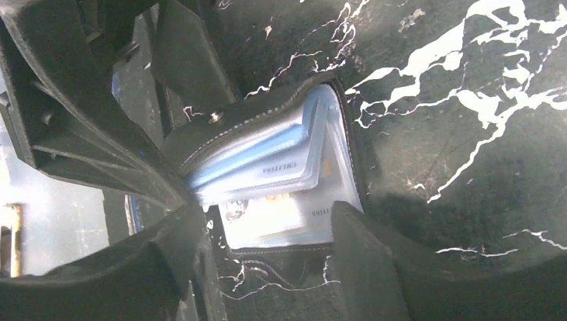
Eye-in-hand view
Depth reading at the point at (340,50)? 0.185 m.
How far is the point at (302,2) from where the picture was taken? 0.200 m.
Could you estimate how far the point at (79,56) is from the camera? 0.110 m.
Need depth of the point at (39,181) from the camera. 0.472 m.
